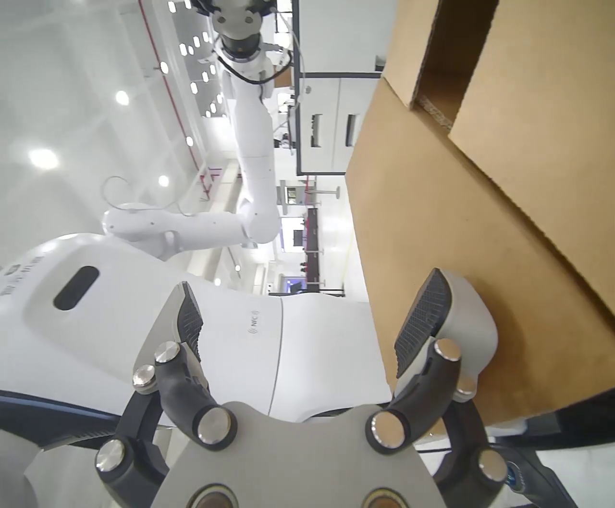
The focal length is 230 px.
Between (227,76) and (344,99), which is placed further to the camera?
(344,99)

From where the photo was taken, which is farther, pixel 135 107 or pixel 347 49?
pixel 135 107

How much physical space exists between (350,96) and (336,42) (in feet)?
0.537

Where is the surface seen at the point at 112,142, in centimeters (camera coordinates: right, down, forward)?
(-328.5, -201.1, 384.1)

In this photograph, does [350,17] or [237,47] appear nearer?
[237,47]

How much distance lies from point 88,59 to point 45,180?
2003 mm

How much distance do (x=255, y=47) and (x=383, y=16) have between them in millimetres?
518

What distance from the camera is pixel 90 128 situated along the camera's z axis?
345.5cm

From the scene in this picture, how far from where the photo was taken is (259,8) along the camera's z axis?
0.985ft

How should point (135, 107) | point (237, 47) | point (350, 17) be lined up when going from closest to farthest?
point (237, 47)
point (350, 17)
point (135, 107)

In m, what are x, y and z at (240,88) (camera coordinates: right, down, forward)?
(-0.121, -0.333, 0.441)

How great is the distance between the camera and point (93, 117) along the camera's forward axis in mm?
3463

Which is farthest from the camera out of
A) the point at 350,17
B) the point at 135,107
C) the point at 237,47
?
the point at 135,107

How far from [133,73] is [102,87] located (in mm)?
815

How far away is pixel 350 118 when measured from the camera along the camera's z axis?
0.834 metres

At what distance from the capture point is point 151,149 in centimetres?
462.0

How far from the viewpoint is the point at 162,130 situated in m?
4.818

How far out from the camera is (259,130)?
515 millimetres

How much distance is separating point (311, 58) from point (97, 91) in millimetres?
4783

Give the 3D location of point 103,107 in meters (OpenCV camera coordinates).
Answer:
(-3.273, -2.481, 3.573)

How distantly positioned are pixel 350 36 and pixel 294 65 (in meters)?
0.187

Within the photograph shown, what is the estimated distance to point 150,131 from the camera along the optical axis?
14.882ft

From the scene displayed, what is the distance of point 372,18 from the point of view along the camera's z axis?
61.3 cm
